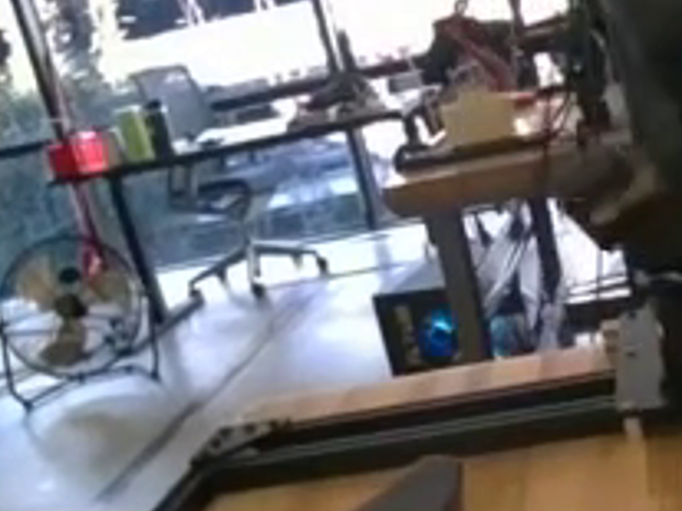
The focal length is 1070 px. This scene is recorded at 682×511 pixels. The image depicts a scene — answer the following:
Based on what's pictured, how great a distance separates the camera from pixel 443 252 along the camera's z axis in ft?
6.436

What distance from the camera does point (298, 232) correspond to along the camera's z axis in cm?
440.4

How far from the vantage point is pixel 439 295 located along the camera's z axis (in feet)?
8.172

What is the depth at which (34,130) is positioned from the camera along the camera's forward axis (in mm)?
4658

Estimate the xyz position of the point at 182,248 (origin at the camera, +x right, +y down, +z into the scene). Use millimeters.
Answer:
(-617, -21, 4546)

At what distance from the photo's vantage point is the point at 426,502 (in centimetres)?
9.3

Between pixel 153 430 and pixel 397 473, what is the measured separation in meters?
2.965

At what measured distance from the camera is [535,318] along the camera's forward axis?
2471 mm

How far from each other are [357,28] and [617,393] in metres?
3.612

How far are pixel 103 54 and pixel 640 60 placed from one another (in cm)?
426.5

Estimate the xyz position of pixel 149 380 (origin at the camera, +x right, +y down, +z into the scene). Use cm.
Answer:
(-69.2, 47.3, 417.2)

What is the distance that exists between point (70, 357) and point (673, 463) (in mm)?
3900

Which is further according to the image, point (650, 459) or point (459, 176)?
point (459, 176)

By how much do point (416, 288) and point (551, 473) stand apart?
1.870m

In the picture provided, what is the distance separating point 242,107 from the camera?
171.87 inches

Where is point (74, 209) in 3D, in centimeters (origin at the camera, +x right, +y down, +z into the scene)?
(-102.8, -17.5, 452.4)

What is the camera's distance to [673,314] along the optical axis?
682 mm

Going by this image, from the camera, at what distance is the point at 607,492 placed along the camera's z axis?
2.032 ft

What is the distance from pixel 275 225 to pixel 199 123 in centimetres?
48.9
